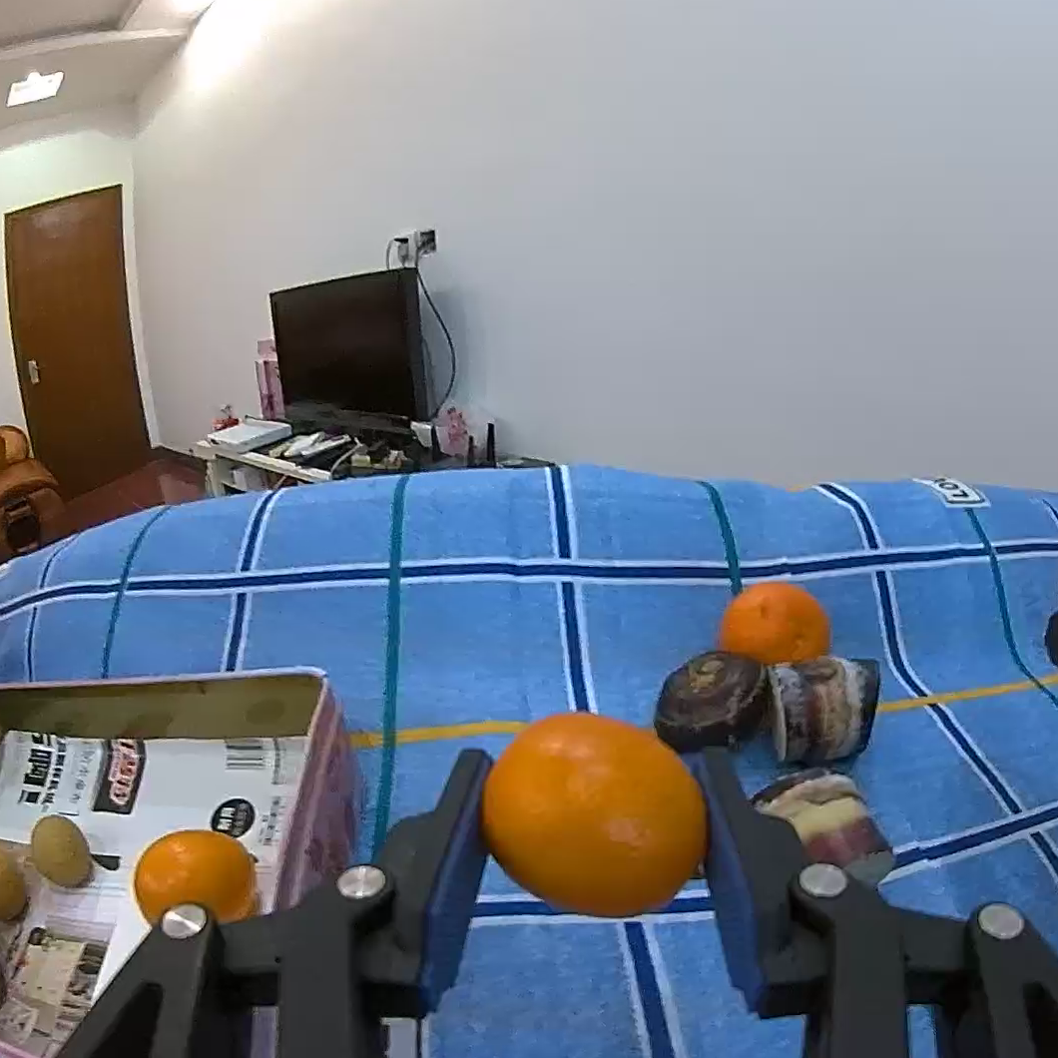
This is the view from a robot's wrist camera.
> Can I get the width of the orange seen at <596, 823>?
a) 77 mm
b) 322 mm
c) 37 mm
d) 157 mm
c) 37 mm
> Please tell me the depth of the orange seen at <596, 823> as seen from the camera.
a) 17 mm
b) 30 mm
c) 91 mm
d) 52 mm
c) 91 mm
